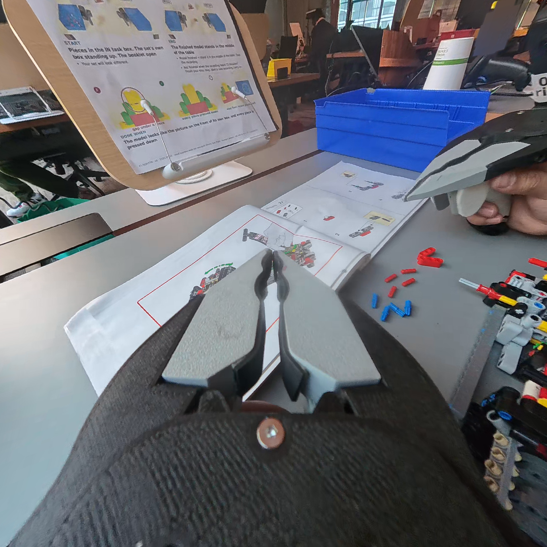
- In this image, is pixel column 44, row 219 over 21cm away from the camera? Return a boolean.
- True
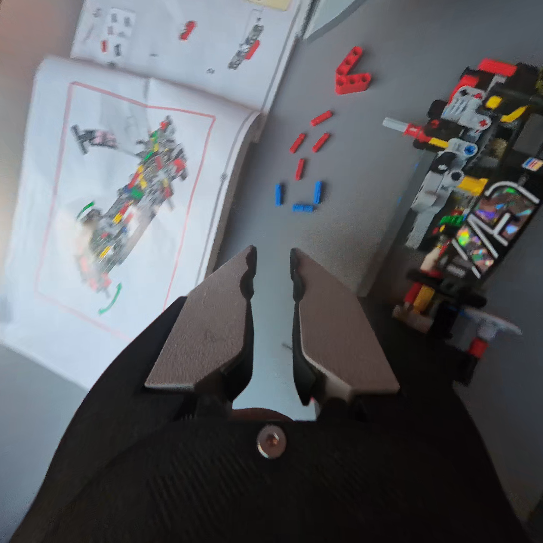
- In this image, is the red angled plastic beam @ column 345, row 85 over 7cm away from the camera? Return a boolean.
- True
